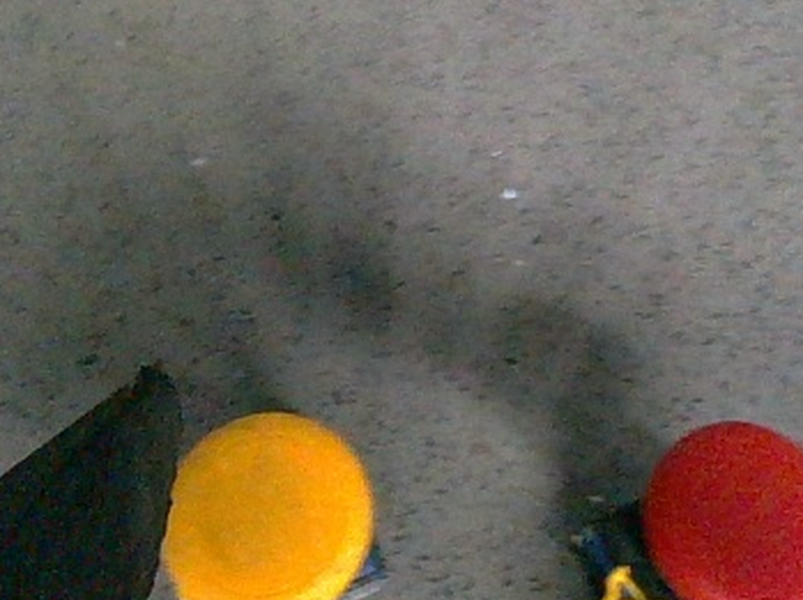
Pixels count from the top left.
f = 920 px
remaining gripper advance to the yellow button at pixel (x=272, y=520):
0.033 meters
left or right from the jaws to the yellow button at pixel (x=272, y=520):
left
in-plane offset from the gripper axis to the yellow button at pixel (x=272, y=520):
0.042 meters left / 0.056 meters down
